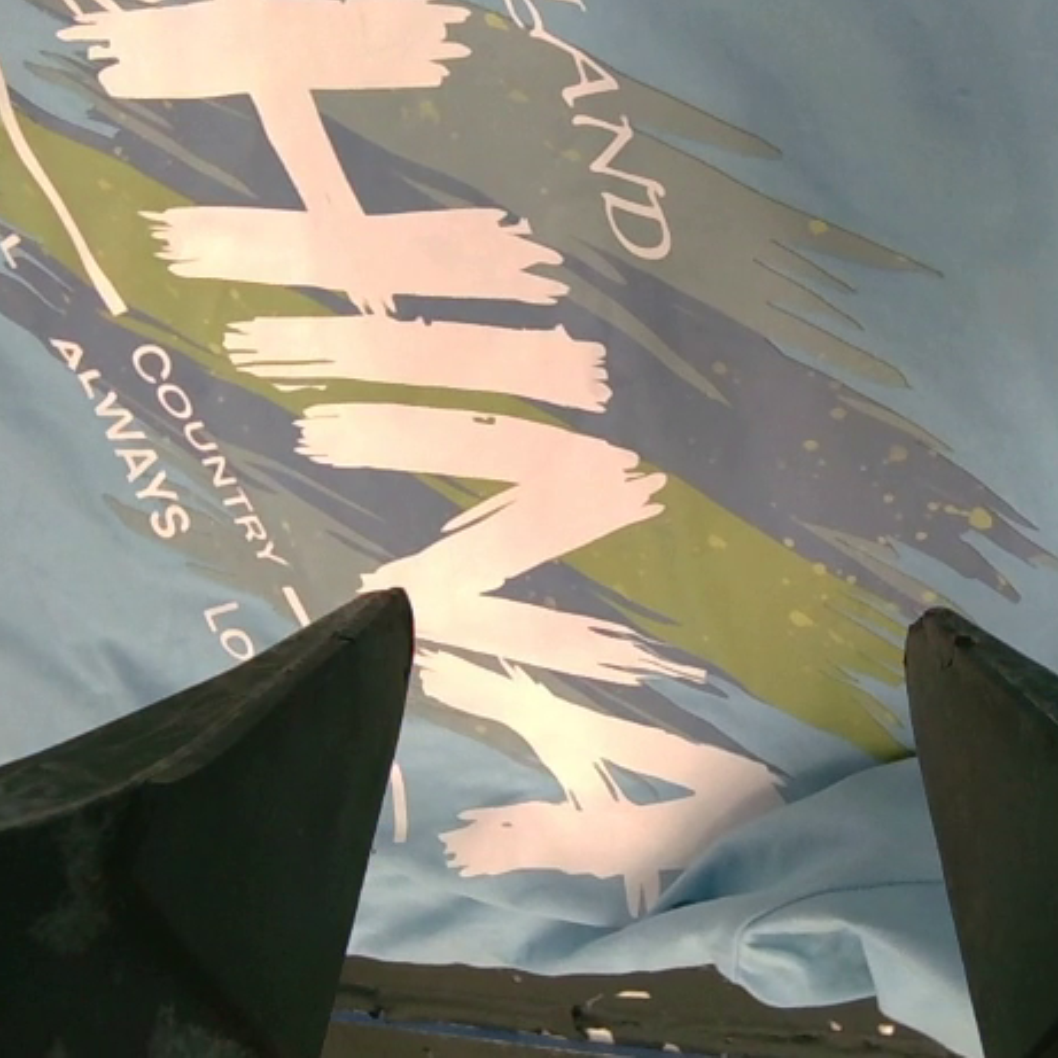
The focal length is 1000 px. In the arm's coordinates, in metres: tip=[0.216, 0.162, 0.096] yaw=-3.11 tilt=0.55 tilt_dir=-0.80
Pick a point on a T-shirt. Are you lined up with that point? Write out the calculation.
T-shirt: at (852, 290)
Going straight down, the gripper lands at: (806, 422)
Gap right in the image: about 0.008 m
Gap up in the image: about 0.031 m
Image right, in the arm's axes = (cos(yaw), sin(yaw)) = (cos(-3.11), sin(-3.11)) = (-1.000, -0.032)
Image up, in the arm's axes = (-sin(yaw), cos(yaw)) = (0.032, -1.000)
Move = gap right * image right + gap up * image up = 0.008 * (-1.000, -0.032) + 0.031 * (0.032, -1.000) = (-0.007, -0.031) m
Goal = tip + move = (0.216, 0.162) + (-0.007, -0.031) = (0.209, 0.131) m
Length of the move = sqrt((-0.007)^2 + (-0.031)^2) = 0.032 m
Lined up (within 0.02 m)? 0.032 >= 0.02, so no
